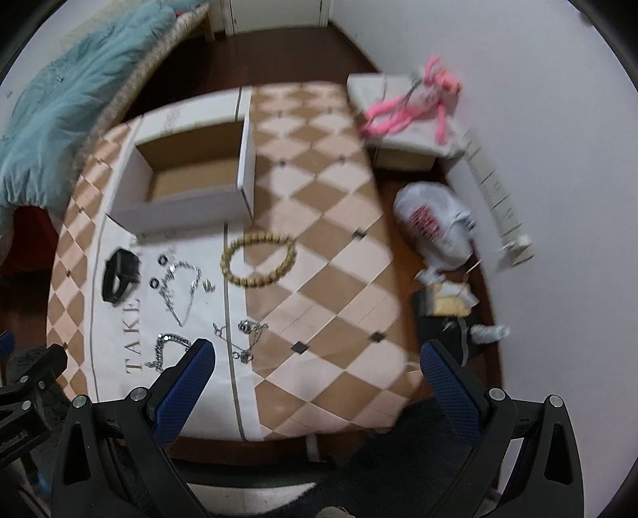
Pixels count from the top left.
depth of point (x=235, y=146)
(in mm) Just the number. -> 300
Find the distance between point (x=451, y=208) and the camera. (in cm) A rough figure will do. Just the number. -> 64
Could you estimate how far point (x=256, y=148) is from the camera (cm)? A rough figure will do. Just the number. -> 33
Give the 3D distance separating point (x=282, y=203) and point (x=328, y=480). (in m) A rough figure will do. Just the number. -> 0.36
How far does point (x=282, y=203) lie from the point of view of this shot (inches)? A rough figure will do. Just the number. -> 12
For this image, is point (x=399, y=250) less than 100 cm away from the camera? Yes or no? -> Yes.
